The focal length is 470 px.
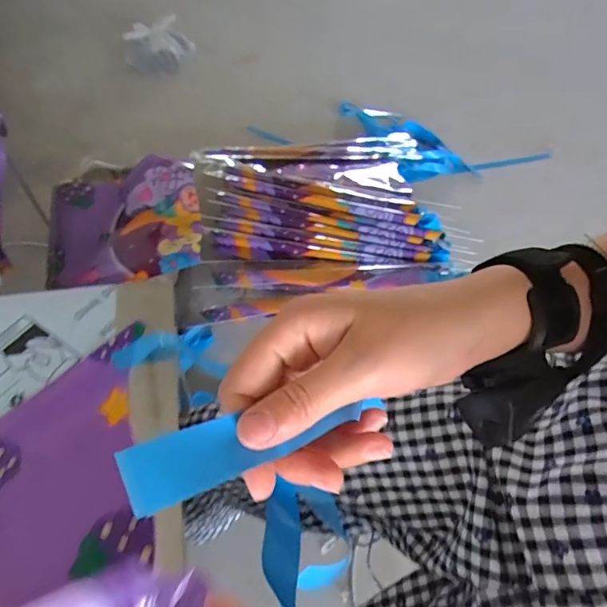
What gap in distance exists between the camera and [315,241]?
110.9 centimetres

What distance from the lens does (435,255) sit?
1.10 m

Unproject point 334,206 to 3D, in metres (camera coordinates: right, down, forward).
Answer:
(0.077, -0.243, 1.177)

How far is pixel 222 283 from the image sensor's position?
1.04 m

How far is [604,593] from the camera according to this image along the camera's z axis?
0.948ft

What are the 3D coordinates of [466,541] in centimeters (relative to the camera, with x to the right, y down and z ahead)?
(12.9, 18.9, 37.3)

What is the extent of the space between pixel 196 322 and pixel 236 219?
27.4 cm

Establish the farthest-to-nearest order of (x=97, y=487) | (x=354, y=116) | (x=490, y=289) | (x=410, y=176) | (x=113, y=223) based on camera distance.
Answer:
(x=354, y=116), (x=410, y=176), (x=113, y=223), (x=97, y=487), (x=490, y=289)

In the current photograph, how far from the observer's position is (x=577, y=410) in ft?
1.16

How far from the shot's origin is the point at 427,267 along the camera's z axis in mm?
1069

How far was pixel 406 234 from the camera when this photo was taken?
1.12 meters

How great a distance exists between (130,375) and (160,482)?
352 millimetres

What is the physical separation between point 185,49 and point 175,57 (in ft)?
0.19

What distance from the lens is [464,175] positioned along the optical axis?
4.963ft

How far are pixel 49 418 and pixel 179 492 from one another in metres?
0.36

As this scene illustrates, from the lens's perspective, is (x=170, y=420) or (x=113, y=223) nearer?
(x=170, y=420)

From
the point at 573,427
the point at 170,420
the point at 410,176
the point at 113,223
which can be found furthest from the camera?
the point at 410,176

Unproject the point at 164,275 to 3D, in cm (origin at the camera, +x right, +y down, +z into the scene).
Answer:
(-26.3, -5.4, 89.1)

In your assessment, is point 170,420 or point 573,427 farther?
point 170,420

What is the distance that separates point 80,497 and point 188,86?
5.913ft

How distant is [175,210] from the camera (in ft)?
3.34

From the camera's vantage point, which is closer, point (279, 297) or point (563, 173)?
point (279, 297)

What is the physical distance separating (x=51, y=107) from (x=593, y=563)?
172.3cm
